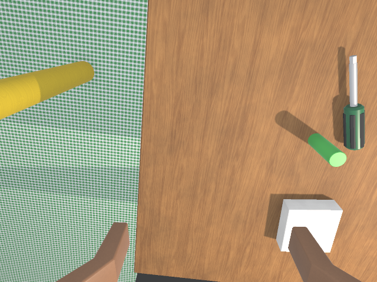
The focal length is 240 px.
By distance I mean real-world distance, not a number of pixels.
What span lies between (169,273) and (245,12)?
524mm

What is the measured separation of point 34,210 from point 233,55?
150.8 cm

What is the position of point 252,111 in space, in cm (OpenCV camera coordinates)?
(10.2, -4.7, 38.9)

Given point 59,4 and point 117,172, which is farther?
point 117,172

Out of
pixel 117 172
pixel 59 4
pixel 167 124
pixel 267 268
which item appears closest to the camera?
pixel 167 124

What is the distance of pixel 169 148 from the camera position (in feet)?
1.373

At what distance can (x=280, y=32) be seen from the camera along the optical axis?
343 mm

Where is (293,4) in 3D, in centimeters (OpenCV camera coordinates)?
(14.1, -18.5, 32.9)

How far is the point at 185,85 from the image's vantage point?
1.231 ft

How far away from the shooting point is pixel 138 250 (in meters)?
0.515

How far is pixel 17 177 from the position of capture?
1316 millimetres

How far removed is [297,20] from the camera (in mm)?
337

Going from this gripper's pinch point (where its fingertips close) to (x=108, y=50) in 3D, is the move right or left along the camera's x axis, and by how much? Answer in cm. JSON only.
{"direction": "left", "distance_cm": 35.6}

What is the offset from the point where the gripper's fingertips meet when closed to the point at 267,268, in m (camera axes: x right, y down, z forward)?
(0.159, 0.221, 0.385)

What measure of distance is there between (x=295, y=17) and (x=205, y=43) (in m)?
0.127

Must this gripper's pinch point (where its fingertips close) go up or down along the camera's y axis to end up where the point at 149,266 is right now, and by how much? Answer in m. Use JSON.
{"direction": "down", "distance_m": 0.218}

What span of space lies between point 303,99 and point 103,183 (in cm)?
116.9

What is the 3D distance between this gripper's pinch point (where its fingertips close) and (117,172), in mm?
1215

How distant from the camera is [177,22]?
34.1cm

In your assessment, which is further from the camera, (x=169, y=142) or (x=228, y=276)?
(x=228, y=276)

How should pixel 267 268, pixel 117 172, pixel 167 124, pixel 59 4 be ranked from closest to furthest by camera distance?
pixel 167 124, pixel 267 268, pixel 59 4, pixel 117 172

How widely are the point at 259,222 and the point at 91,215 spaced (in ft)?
3.909

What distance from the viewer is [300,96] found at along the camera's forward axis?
378 millimetres

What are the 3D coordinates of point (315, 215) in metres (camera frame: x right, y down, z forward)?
(0.222, 0.132, 0.429)

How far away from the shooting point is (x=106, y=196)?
135.1cm

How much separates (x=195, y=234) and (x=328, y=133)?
310 millimetres
